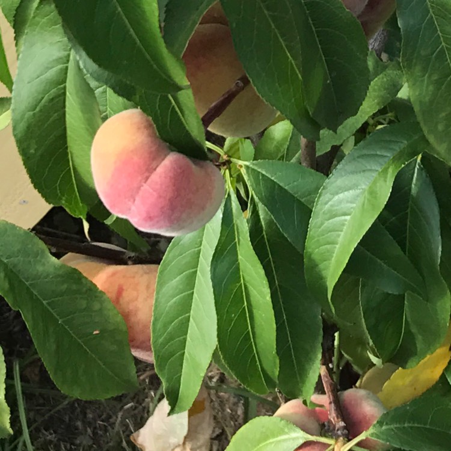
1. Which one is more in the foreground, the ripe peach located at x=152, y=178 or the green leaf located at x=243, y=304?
ripe peach
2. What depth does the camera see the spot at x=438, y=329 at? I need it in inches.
16.7
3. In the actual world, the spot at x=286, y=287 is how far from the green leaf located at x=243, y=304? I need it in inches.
1.0
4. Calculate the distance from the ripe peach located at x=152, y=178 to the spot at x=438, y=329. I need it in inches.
7.2
